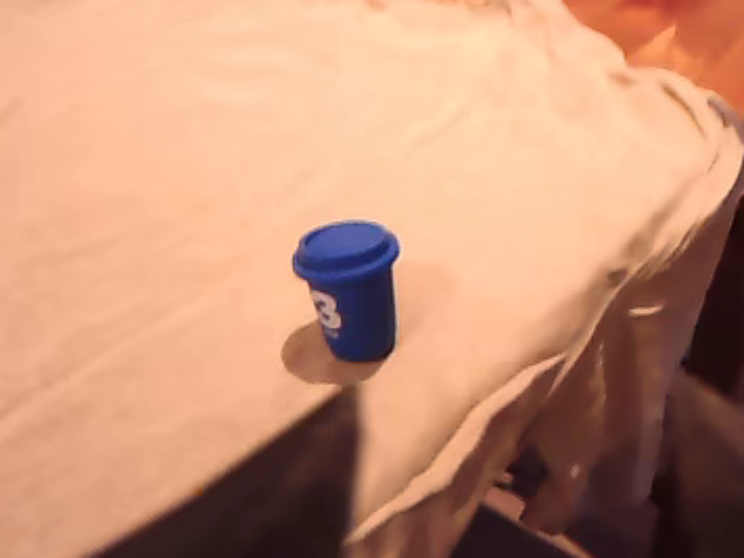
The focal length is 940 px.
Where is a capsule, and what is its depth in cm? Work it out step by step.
Position in the image: (347, 289)
Opposite edges: (346, 220), (346, 360)
Size in pixels = 360 - 220 = 140 px
True size ≈ 4.8 cm
Depth = focal length * true size / size in pixels = 940 * 4.8 / 140 = 32.2 cm
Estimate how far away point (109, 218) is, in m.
0.394
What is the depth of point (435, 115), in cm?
47.9
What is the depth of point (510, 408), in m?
0.326
